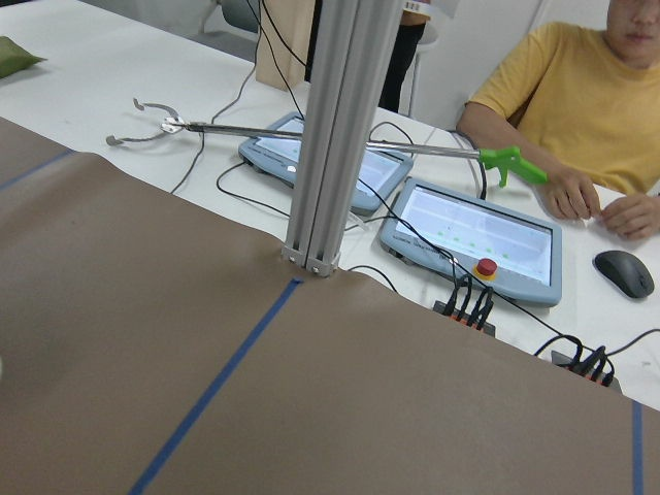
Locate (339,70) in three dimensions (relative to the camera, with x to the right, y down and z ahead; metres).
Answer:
(0.008, -0.155, 0.422)

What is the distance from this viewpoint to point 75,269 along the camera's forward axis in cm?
53.1

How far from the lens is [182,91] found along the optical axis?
1.09 meters

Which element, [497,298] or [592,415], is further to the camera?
[497,298]

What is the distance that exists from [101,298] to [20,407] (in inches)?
5.18

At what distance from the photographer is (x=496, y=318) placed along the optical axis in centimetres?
72.0

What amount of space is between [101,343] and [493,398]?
401mm

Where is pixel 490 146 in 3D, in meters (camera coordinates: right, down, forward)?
(0.358, -0.223, 1.074)

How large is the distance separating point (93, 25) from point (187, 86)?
0.42 metres

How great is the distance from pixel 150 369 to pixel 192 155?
1.803 ft

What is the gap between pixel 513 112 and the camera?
1181 mm

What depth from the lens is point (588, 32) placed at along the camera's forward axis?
3.690 ft

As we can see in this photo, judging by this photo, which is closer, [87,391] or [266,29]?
[87,391]

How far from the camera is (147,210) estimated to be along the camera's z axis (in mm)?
621

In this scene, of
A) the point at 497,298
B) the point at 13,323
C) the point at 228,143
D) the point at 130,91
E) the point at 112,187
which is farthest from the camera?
the point at 130,91

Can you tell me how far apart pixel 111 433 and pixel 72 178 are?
14.94 inches

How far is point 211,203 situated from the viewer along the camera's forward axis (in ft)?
2.67

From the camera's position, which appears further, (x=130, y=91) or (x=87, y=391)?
(x=130, y=91)

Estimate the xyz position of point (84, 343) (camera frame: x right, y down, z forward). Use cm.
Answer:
(-24.2, 9.6, 46.6)

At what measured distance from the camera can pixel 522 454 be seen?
455 millimetres

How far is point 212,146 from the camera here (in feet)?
3.10

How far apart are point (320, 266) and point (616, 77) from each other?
3.047ft

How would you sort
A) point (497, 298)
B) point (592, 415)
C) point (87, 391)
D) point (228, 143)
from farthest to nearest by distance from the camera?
point (228, 143), point (497, 298), point (592, 415), point (87, 391)
